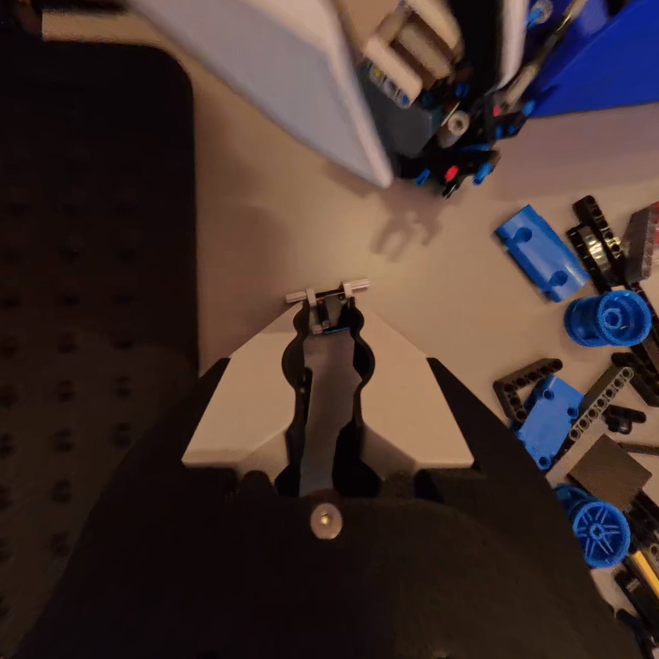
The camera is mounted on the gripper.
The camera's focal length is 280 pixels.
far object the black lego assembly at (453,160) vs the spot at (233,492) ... black lego assembly at (453,160)
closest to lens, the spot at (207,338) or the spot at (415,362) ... spot at (415,362)
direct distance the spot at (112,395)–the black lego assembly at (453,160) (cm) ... 20.0
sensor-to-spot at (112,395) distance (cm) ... 12.6
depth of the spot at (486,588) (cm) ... 4.2
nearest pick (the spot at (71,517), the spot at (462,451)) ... spot at (462,451)
